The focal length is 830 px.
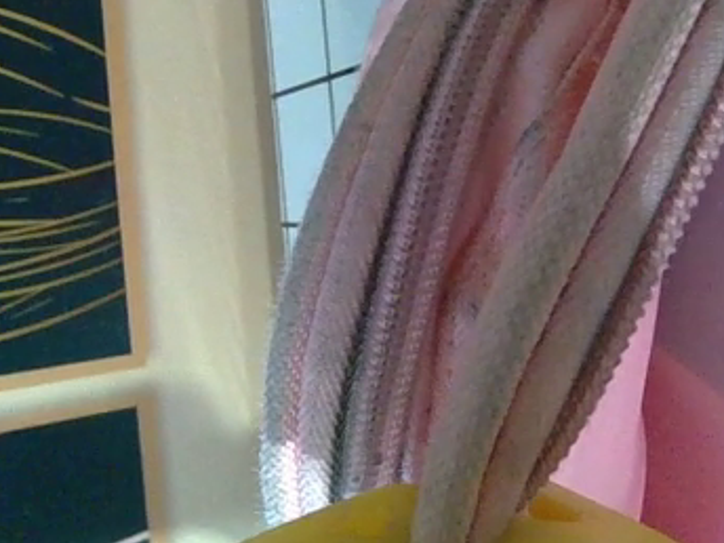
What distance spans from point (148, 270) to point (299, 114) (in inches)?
7.40

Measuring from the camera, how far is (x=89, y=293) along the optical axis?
668 mm

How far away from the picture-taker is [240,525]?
0.742 metres

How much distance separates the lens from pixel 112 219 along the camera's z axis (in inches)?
26.41

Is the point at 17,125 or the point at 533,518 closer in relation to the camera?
the point at 533,518

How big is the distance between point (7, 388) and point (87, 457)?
83mm

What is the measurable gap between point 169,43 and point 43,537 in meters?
0.399

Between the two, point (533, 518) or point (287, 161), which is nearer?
point (533, 518)

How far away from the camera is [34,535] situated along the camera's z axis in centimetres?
66.8

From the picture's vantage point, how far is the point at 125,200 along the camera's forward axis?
673 millimetres

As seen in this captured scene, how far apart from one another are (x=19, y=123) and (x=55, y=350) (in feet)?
0.573

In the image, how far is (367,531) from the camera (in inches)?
3.13

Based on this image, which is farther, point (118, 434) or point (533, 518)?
point (118, 434)

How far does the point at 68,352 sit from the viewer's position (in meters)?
0.666

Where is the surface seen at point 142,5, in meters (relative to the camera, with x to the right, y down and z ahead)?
(-0.175, -0.213, 0.665)

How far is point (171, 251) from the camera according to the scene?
0.692 meters

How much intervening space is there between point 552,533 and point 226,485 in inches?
27.08

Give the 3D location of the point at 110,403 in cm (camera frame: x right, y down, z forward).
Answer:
(-19.8, 10.3, 68.4)

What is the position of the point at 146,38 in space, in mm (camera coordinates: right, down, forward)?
(-172, -187, 669)

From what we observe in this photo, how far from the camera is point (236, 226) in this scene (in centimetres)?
71.2

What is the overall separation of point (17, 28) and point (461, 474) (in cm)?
64.5
